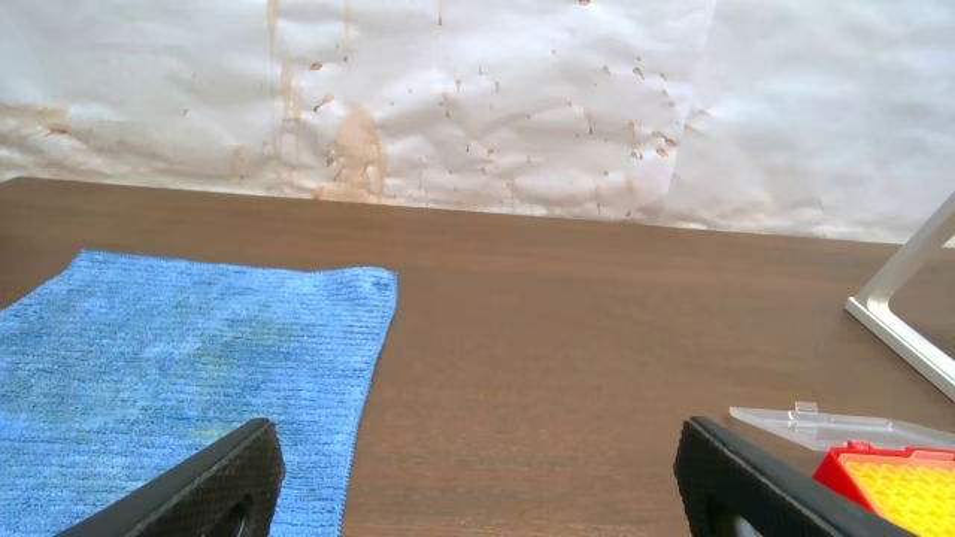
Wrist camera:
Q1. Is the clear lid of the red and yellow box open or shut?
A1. Open

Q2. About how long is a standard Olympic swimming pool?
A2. A standard Olympic swimming pool is 50 metres long.

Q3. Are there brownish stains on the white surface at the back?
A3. Yes, there are

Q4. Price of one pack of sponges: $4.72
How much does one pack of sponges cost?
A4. One pack of sponges costs $4.72.

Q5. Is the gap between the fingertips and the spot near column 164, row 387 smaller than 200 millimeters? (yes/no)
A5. No.

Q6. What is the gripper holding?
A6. Nothing visible

